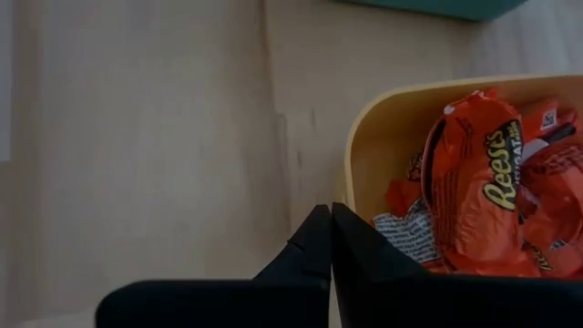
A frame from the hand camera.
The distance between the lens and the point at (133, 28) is 16.6 cm.
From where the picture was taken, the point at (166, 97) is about 16.2 cm away.
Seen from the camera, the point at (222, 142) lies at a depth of 16.2 cm.
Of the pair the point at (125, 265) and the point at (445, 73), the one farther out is the point at (445, 73).
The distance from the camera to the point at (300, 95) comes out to 17.0 cm.
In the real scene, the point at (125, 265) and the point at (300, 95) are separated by 12.9 cm, point to point.
